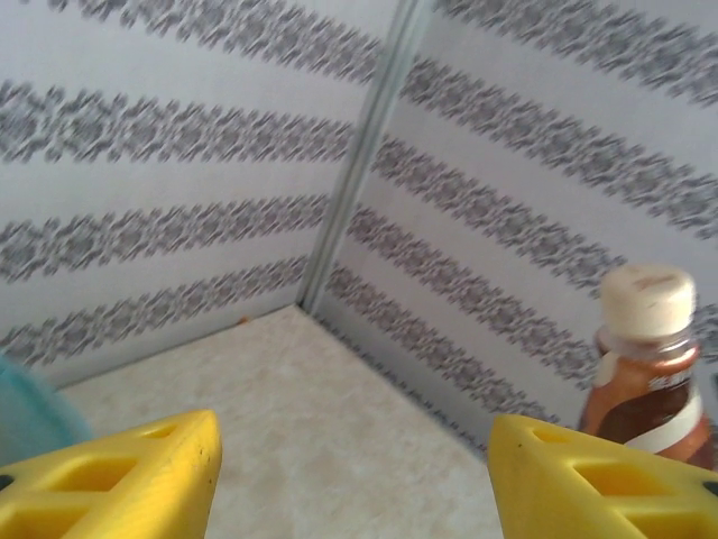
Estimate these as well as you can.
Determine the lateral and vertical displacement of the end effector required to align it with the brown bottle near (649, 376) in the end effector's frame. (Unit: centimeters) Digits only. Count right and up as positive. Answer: [+12.1, -4.5]
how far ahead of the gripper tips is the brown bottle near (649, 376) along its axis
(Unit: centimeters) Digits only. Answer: 7.4
